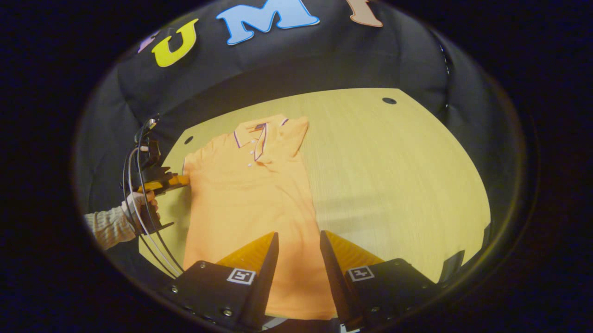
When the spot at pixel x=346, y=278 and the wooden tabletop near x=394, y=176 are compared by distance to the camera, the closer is the spot at pixel x=346, y=278.
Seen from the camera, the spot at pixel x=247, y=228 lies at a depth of 216 mm.
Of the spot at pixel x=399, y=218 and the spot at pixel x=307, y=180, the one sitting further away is the spot at pixel x=307, y=180.
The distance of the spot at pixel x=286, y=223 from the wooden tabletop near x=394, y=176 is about 206 mm.
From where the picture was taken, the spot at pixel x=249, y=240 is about 203 mm away.
